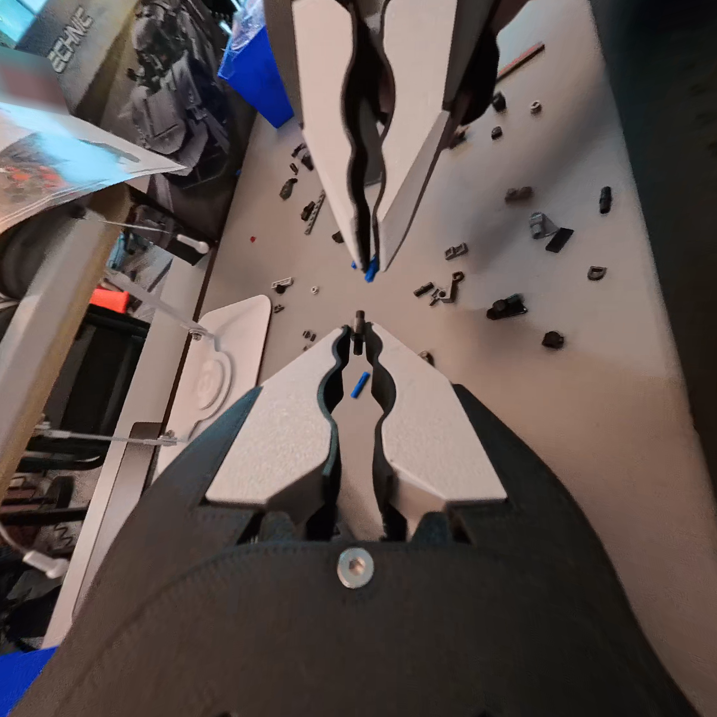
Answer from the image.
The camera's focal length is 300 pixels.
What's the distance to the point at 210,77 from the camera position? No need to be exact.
~20 inches.
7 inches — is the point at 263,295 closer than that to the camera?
No.
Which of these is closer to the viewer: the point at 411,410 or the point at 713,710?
The point at 411,410.
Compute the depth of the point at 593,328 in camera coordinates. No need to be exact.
~7 inches.
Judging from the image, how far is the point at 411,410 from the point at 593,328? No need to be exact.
~6 inches.
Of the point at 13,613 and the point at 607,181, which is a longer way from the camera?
The point at 13,613.
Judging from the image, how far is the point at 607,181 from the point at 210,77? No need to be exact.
~25 inches.
